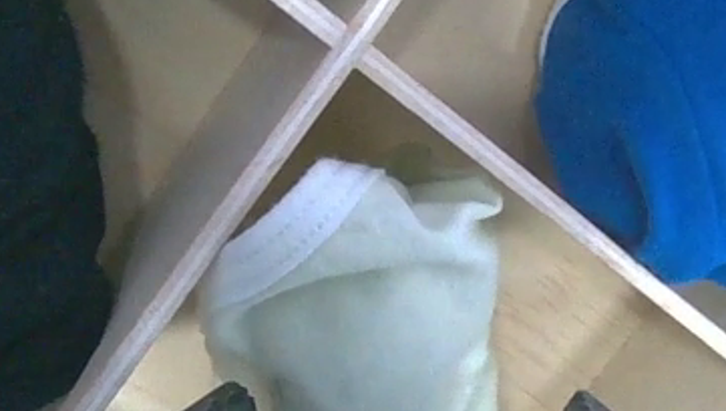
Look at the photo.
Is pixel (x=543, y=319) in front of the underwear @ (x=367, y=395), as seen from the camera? No
